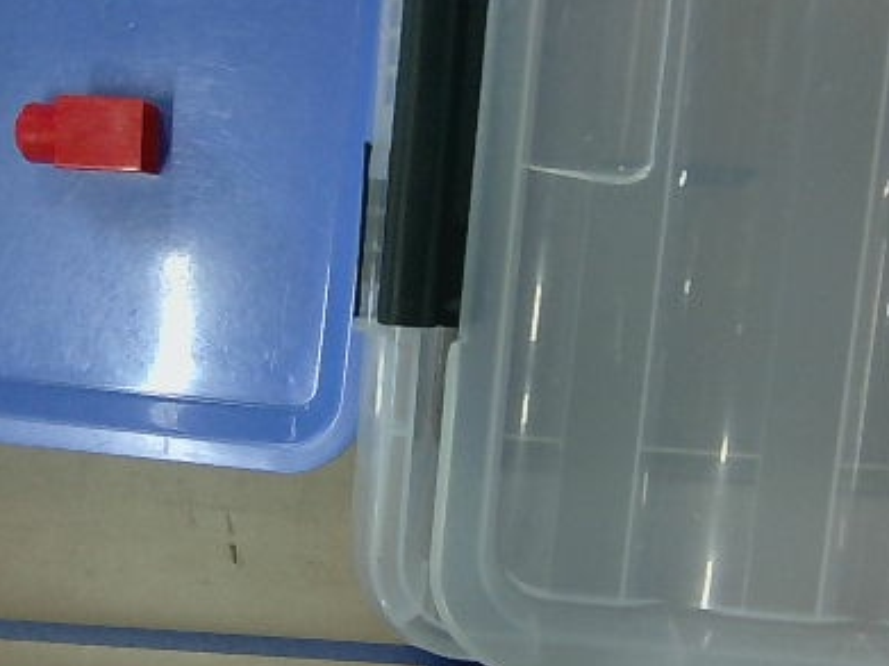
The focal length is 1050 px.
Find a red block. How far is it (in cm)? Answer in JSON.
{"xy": [92, 132], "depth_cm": 45.7}
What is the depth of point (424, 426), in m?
0.326
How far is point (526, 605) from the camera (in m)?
0.340
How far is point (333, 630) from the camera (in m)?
0.509
